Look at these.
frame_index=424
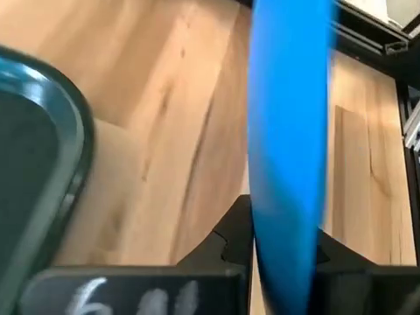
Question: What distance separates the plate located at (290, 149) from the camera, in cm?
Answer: 5.6

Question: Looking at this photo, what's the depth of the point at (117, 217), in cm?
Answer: 20.0

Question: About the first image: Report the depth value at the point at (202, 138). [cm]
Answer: 24.4

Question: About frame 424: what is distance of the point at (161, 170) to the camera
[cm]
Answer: 22.2

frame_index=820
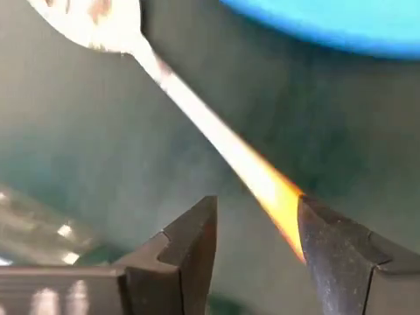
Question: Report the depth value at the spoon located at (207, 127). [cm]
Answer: 11.6

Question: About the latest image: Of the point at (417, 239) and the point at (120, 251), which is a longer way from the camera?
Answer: point at (120, 251)

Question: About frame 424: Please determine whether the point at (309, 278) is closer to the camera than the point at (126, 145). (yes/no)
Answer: Yes

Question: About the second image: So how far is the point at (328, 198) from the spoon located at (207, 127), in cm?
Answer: 5.8

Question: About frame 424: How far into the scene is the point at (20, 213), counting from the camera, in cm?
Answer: 18.5

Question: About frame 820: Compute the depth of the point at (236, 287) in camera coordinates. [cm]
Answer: 12.9

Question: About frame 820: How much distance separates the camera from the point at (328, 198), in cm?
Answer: 11.2

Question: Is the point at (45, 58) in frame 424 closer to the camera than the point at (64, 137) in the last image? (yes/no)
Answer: No

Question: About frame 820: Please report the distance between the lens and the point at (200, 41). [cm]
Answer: 11.0

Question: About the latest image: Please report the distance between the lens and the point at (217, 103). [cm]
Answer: 11.4

